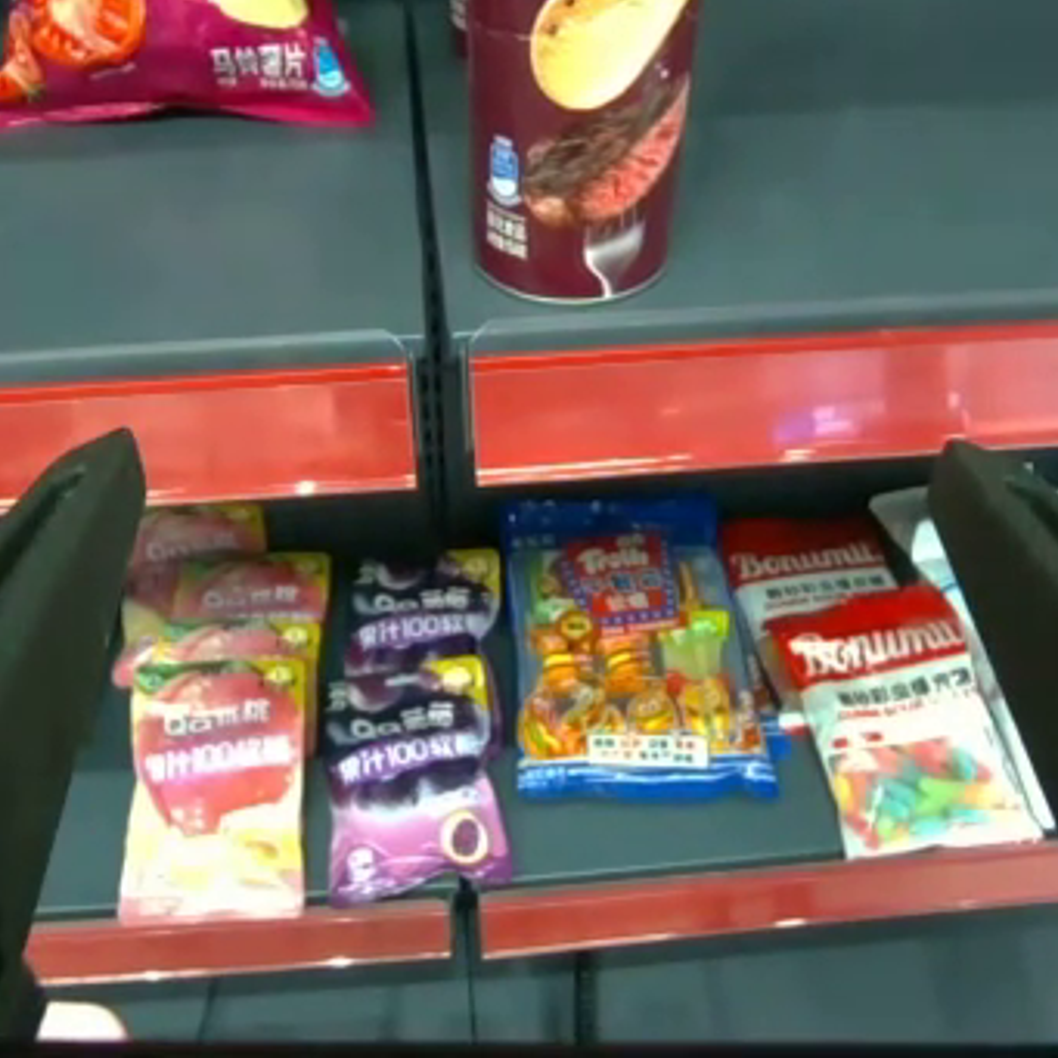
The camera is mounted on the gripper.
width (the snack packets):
150 mm
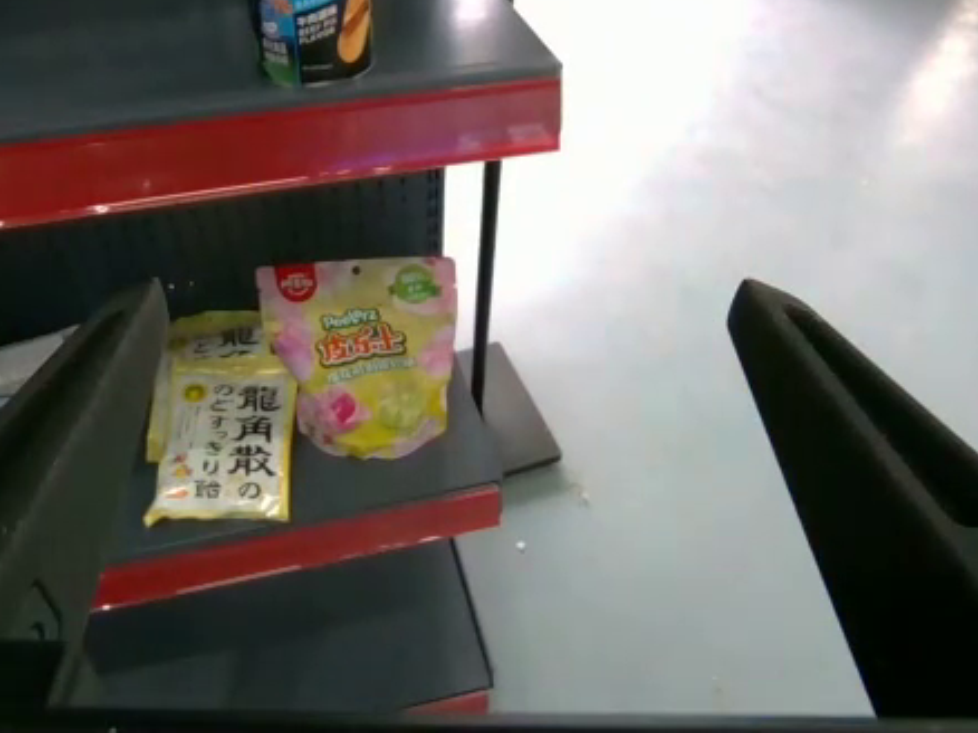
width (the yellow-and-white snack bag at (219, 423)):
118 mm
